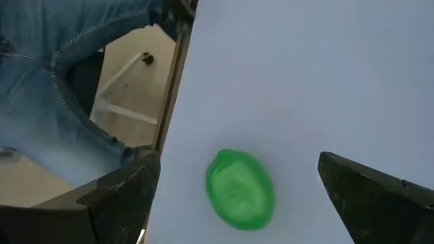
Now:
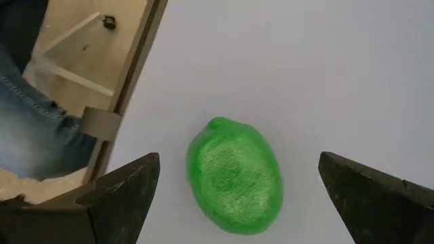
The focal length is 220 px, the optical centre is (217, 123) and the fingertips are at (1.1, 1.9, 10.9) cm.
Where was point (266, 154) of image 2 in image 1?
[258, 173]
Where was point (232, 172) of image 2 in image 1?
[234, 187]
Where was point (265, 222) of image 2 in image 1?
[263, 221]
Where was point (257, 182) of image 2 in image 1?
[252, 193]
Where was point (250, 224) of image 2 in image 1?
[252, 223]
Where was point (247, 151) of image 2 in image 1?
[243, 172]
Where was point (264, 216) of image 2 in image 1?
[261, 217]
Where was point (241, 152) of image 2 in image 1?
[239, 173]
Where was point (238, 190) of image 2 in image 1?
[239, 199]
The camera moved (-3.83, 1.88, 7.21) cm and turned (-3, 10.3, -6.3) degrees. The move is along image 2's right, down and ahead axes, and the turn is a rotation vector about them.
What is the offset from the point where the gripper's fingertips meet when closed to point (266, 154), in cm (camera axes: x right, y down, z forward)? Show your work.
Same point in image 1: (258, 173)
Lens distortion: small
Corrected for the turn = (258, 173) rotated by (3, -10.3, 6.3) degrees = (213, 162)
Parallax in x = 213 − 266 = -53 px
Pixels from centre = 213 − 217 = -4 px
Depth = (focal length × move right − pixels from centre × move ahead) ÷ parallax = (220 × (-3.83) − (-4) × 7.21) ÷ (-53) = (-842.6 − (-28.84)) ÷ (-53) = -813.76 ÷ (-53) = 15.4 cm
Right of the camera = (x − centre x) × depth ÷ focal length = (266 − 217) × 15.4 ÷ 220 = 3.4 cm
Down from the camera = (y − centre y) × depth ÷ focal length = (154 − 123) × 15.4 ÷ 220 = 2.2 cm
From the fingertips = (right, down, depth) − fingertips = (3.4, 2.2, 15.4) − (1.1, 1.9, 10.9) = (2.3, 0.3, 4.5) cm
Is that point where the fingertips would close? no
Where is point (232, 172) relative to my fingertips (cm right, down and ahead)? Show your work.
Same point in image 1: (234, 187)
Lens distortion: small
Corrected for the turn = (234, 187) rotated by (3, -10.3, 6.3) degrees = (188, 174)
Parallax in x = 188 − 232 = -44 px
Pixels from centre = 188 − 217 = -29 px
Depth = (focal length × move right − pixels from centre × move ahead) ÷ parallax = (220 × (-3.83) − (-29) × 7.21) ÷ (-44) = (-842.6 − (-209.09)) ÷ (-44) = -633.51 ÷ (-44) = 14.4 cm
Right of the camera = (x − centre x) × depth ÷ focal length = (232 − 217) × 14.4 ÷ 220 = 1.0 cm
Down from the camera = (y − centre y) × depth ÷ focal length = (172 − 123) × 14.4 ÷ 220 = 3.2 cm
From the fingertips = (right, down, depth) − fingertips = (1.0, 3.2, 14.4) − (1.1, 1.9, 10.9) = (-0.1, 1.3, 3.5) cm
Is that point where the fingertips would close? no
